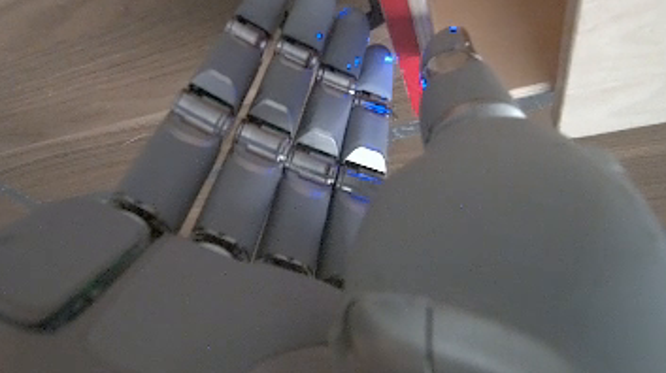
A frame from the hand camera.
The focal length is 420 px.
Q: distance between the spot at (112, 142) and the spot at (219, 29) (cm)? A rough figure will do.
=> Close to 17 cm.
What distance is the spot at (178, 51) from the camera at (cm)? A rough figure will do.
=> 28 cm.
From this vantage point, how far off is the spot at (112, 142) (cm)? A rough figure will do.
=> Approximately 37 cm.
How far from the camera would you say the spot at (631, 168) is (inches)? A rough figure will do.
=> The depth is 16 in.
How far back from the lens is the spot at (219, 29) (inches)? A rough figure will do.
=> The camera is 10 in from the spot at (219, 29).
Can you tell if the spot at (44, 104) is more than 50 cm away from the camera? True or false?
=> False.
